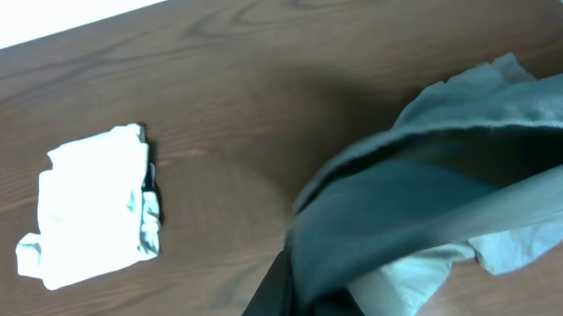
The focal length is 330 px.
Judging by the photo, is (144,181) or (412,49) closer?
(144,181)

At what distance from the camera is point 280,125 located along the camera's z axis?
52.2cm

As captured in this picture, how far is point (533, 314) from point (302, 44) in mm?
513

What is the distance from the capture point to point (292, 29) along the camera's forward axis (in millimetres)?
583

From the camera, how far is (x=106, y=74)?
2.012 ft

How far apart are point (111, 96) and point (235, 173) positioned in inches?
11.29

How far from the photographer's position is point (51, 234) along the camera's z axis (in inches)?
18.62

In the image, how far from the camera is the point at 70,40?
25.88 inches

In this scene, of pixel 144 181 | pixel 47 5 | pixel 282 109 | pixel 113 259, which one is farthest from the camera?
pixel 47 5

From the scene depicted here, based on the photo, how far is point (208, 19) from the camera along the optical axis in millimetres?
621

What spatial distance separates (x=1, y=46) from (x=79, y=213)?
0.462m

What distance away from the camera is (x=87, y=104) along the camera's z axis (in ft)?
1.956

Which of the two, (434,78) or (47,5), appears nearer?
(434,78)

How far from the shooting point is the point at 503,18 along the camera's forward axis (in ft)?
1.724

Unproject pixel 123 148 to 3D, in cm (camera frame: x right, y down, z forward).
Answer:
(-24.4, -1.6, 50.8)

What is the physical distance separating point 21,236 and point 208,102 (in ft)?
1.187

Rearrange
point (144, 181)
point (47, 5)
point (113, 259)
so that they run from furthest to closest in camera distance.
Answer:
point (47, 5), point (144, 181), point (113, 259)

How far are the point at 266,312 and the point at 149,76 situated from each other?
61.2 centimetres

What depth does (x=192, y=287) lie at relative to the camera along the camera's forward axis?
1.509 feet

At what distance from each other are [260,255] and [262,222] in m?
0.046

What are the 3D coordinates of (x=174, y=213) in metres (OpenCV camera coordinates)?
(-0.163, 0.085, 0.501)

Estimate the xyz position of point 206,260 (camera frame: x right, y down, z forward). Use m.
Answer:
(-0.107, 0.147, 0.470)
